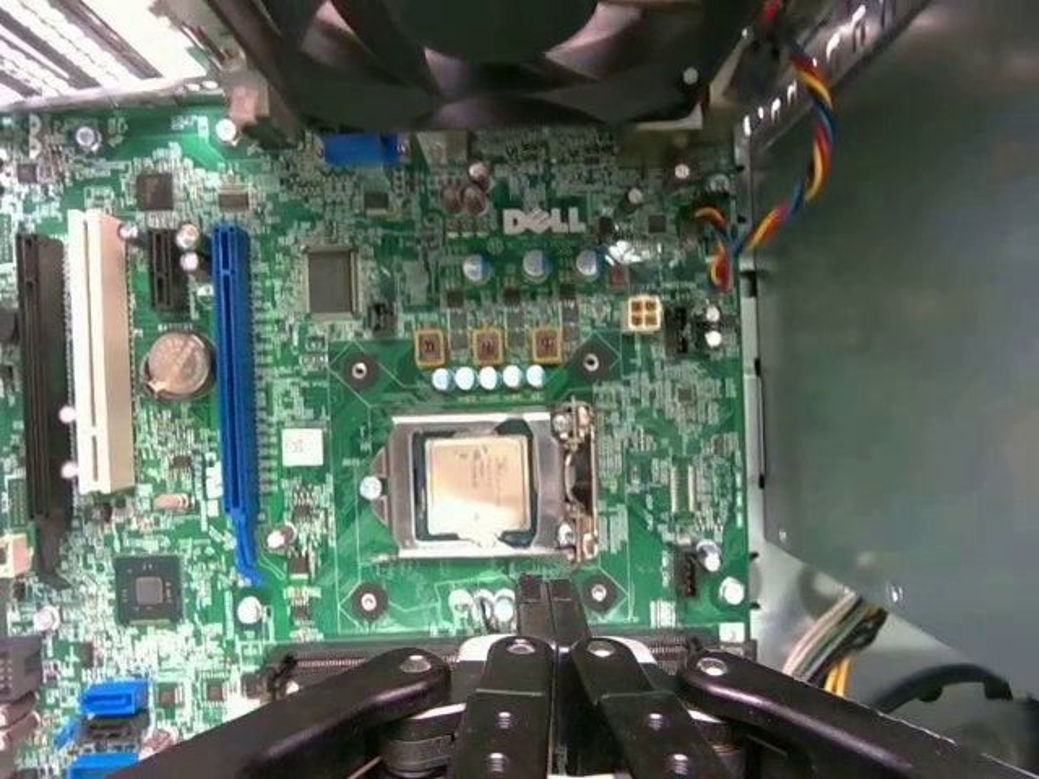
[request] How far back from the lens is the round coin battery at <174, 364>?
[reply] 0.203 m
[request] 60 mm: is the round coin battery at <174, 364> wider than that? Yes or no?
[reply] no
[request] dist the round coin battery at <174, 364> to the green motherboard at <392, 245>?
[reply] 0.079 m
